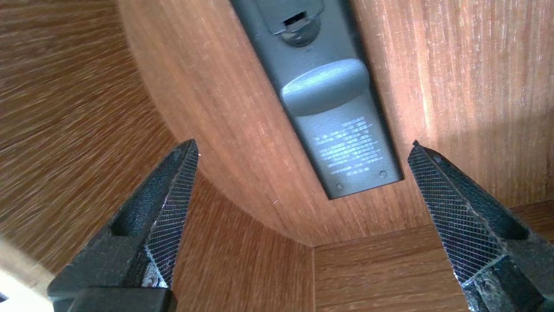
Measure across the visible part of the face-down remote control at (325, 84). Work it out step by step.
Actual size ≈ 4.7 cm
Edge pixels: (283, 106), (366, 65)
Apparent size = √((366 - 283)² + (106 - 65)²) = 93 px
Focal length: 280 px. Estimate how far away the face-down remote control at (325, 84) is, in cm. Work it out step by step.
Distance from the camera = focal length · actual size / apparent size = 280 · 4.7 / 93 = 14.2 cm
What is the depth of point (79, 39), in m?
0.13
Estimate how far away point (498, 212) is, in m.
0.07
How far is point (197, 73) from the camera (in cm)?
16.8
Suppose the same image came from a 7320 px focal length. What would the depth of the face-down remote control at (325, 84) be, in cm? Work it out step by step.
Distance from the camera = focal length · actual size / apparent size = 7320 · 4.7 / 93 = 369.9 cm
